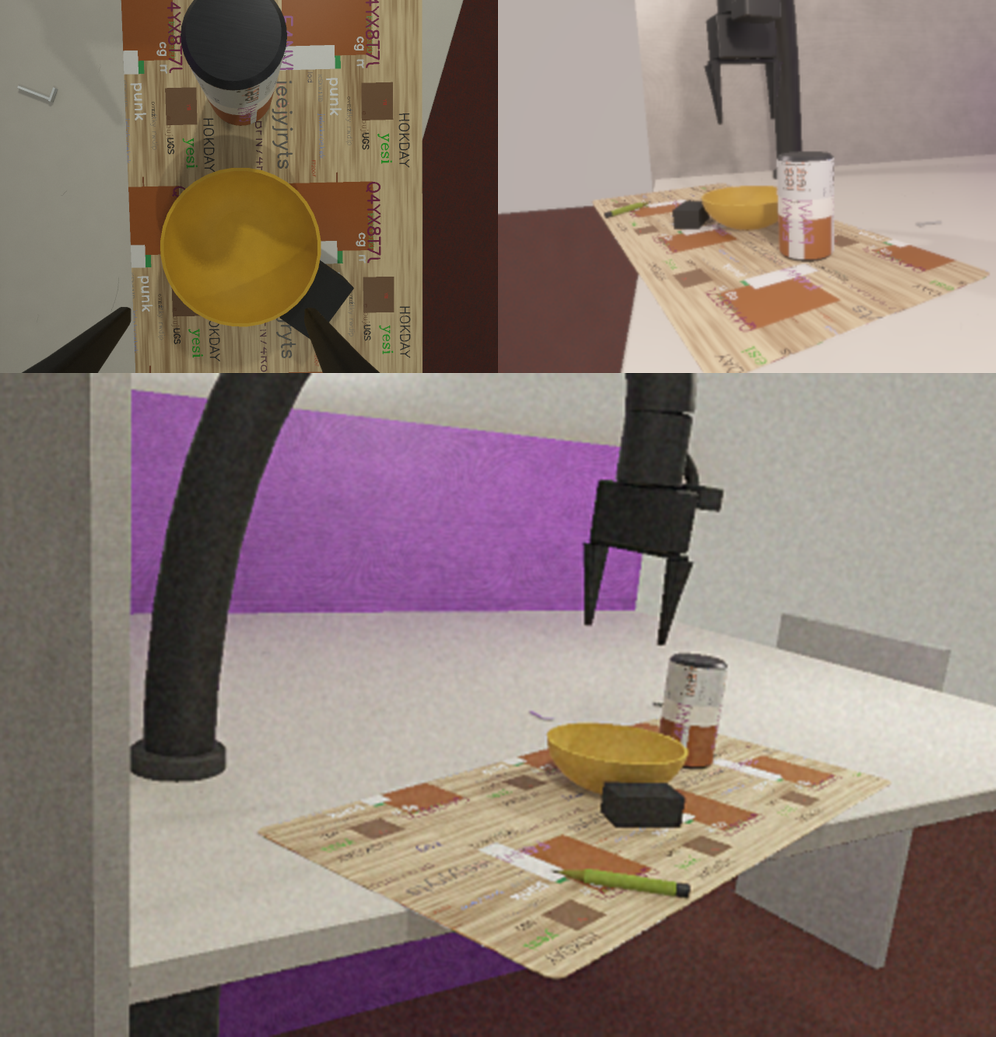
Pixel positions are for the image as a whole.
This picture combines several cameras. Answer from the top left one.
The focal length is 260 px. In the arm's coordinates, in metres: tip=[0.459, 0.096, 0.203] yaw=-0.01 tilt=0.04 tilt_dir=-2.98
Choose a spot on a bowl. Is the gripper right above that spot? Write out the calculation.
Bowl: at (240, 247)
Where the gripper would land: (235, 240)
Gap right in the picture ~ 0.005 m
Gap up in the picture ~ -0.008 m
Picture right, in the arm's axes = (cos(yaw), sin(yaw)) = (cos(-0.01), sin(-0.01)) = (1.000, -0.010)
Picture up, in the arm's axes = (-sin(yaw), cos(yaw)) = (0.010, 1.000)
Move = gap right * picture right + gap up * picture up = 0.005 * (1.000, -0.010) + (-0.008) * (0.010, 1.000) = (0.005, -0.008) m
New position = tip + move = (0.459, 0.096) + (0.005, -0.008) = (0.464, 0.088) m
Distance to move = sqrt(0.005**2 + (-0.008)**2) = 0.009 m
Lined up (within 0.02 m)? 0.009 < 0.02, so yes
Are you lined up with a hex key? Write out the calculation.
Hex key: at (39, 94)
Where the gripper would land: (235, 240)
Gap right in the picture ~ -0.212 m
Gap up in the picture ~ 0.151 m
Picture right, in the arm's axes = (cos(yaw), sin(yaw)) = (cos(-0.01), sin(-0.01)) = (1.000, -0.010)
Picture up, in the arm's axes = (-sin(yaw), cos(yaw)) = (0.010, 1.000)
Move = gap right * picture right + gap up * picture up = -0.212 * (1.000, -0.010) + 0.151 * (0.010, 1.000) = (-0.210, 0.153) m
New position = tip + move = (0.459, 0.096) + (-0.210, 0.153) = (0.249, 0.249) m
Distance to move = sqrt((-0.210)**2 + 0.153**2) = 0.260 m
Lined up (within 0.02 m)? 0.260 >= 0.02, so no
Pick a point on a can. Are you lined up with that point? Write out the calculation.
Can: at (235, 54)
Where the gripper would land: (235, 240)
Gap right in the picture ~ 0.004 m
Gap up in the picture ~ 0.141 m
Picture right, in the arm's axes = (cos(yaw), sin(yaw)) = (cos(-0.01), sin(-0.01)) = (1.000, -0.010)
Picture up, in the arm's axes = (-sin(yaw), cos(yaw)) = (0.010, 1.000)
Move = gap right * picture right + gap up * picture up = 0.004 * (1.000, -0.010) + 0.141 * (0.010, 1.000) = (0.005, 0.141) m
New position = tip + move = (0.459, 0.096) + (0.005, 0.141) = (0.464, 0.237) m
Distance to move = sqrt(0.005**2 + 0.141**2) = 0.141 m
Lined up (within 0.02 m)? 0.141 >= 0.02, so no
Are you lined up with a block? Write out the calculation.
Block: at (320, 298)
Where the gripper would land: (235, 240)
Gap right in the picture ~ 0.083 m
Gap up in the picture ~ -0.049 m
Picture right, in the arm's axes = (cos(yaw), sin(yaw)) = (cos(-0.01), sin(-0.01)) = (1.000, -0.010)
Picture up, in the arm's axes = (-sin(yaw), cos(yaw)) = (0.010, 1.000)
Move = gap right * picture right + gap up * picture up = 0.083 * (1.000, -0.010) + (-0.049) * (0.010, 1.000) = (0.083, -0.050) m
New position = tip + move = (0.459, 0.096) + (0.083, -0.050) = (0.542, 0.046) m
Distance to move = sqrt(0.083**2 + (-0.050)**2) = 0.097 m
Lined up (within 0.02 m)? 0.097 >= 0.02, so no
